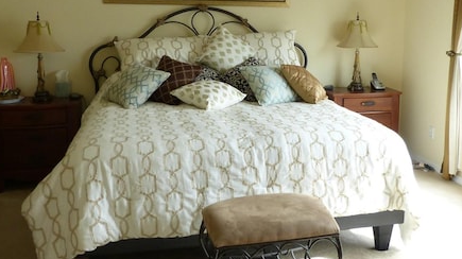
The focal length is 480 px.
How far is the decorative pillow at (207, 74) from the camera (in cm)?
369.5
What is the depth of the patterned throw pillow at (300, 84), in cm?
359.0
